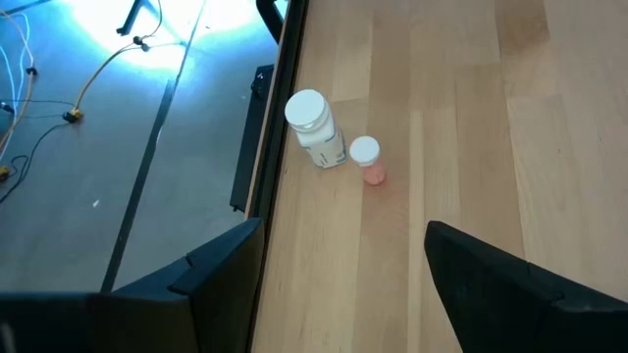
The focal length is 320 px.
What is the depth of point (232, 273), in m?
0.078
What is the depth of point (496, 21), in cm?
35.9
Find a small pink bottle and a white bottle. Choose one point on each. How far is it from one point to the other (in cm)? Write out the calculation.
Small pink bottle: at (365, 146), depth: about 28.1 cm
White bottle: at (308, 112), depth: about 29.0 cm
Offset across the image: about 6.0 cm
Depth offset = 29.0 - 28.1 = 0.9 cm
Distance = sqrt(offset across the image^2 + depth offset^2) = sqrt(6.0^2 + 0.9^2) = 6.1 cm
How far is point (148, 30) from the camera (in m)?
2.204
